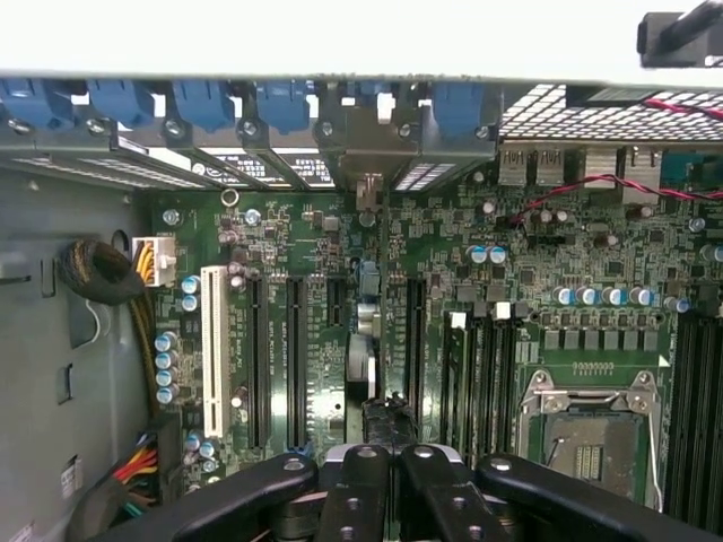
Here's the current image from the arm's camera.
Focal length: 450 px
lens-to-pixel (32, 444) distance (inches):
6.1
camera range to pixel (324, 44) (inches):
2.9
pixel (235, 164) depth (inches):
5.9
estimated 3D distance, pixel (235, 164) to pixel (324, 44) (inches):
3.3
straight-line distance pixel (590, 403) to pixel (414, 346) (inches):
3.9
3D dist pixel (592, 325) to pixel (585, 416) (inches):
1.9
